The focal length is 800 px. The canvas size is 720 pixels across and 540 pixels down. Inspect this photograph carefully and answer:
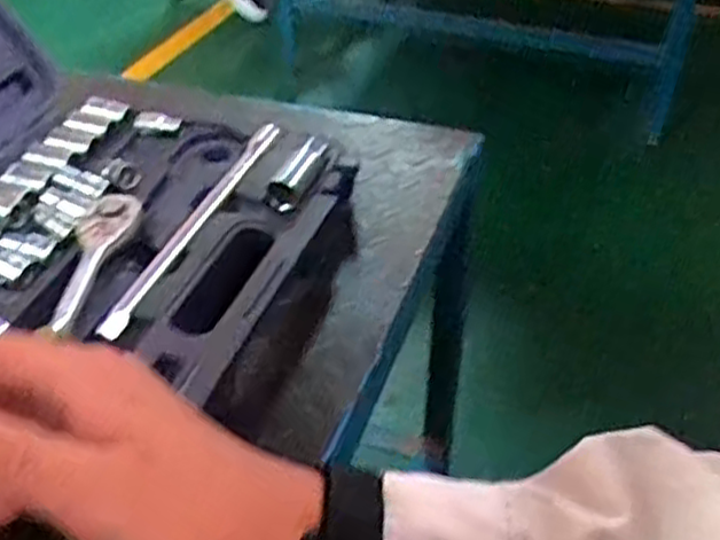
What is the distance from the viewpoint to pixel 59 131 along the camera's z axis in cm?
63.3

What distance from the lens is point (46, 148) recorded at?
613 millimetres

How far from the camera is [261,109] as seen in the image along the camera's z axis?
2.225 ft

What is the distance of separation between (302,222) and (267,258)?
37 mm

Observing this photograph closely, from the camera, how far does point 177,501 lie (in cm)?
26.0

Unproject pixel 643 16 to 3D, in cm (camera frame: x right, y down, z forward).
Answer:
(54.2, -48.4, 153.3)

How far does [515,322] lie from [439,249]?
0.114 meters

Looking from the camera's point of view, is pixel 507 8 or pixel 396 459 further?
pixel 507 8

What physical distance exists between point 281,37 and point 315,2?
0.409ft

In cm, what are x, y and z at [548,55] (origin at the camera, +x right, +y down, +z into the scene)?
(37.7, -42.9, 160.4)

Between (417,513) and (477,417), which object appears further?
(477,417)

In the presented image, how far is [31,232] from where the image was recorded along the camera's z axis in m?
0.544

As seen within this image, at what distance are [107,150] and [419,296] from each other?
35.2cm

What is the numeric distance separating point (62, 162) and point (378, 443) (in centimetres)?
52.5

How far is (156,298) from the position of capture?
0.494 meters

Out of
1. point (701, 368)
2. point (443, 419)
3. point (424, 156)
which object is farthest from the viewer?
point (443, 419)

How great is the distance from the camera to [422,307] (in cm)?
83.7

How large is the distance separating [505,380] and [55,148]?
512 mm

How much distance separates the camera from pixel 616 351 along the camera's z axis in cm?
78.6

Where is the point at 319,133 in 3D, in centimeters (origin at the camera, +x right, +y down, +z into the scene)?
(-3.2, -10.7, 63.0)

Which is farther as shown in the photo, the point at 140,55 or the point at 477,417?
the point at 140,55

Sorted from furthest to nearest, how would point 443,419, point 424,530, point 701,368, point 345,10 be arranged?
point 345,10 → point 443,419 → point 701,368 → point 424,530

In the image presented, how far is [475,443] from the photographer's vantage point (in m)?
0.934
